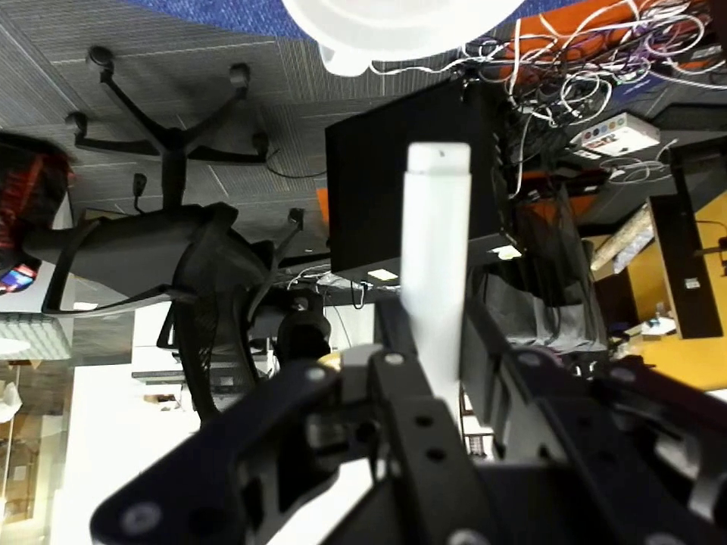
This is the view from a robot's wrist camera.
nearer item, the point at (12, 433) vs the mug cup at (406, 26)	The mug cup at (406, 26).
